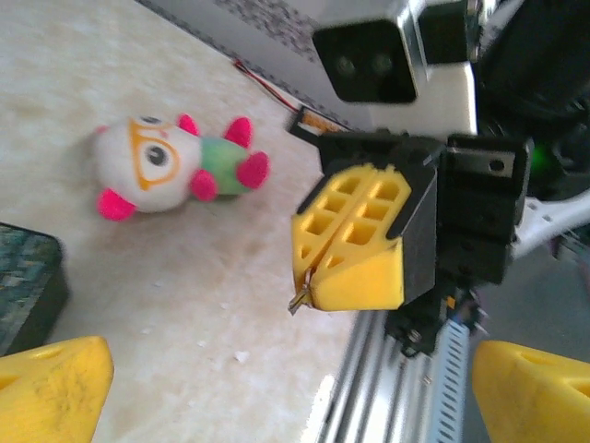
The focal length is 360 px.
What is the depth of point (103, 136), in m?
0.381
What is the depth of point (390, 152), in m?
0.167
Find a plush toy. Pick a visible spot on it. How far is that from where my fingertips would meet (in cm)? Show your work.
Where the fingertips would meet: pixel (292, 357), depth ≈ 9.4 cm
Plush toy: pixel (154, 161), depth ≈ 37.7 cm
Ahead = object depth - fingertip depth = 37.7 - 9.4 = 28.3 cm
Right of the fingertips ≈ -14.1 cm
Down from the fingertips ≈ -9.9 cm
Distance = √(ahead² + right² + down²) = √(28.3² + (-14.1)² + (-9.9)²) = 33.1 cm
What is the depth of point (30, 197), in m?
0.385
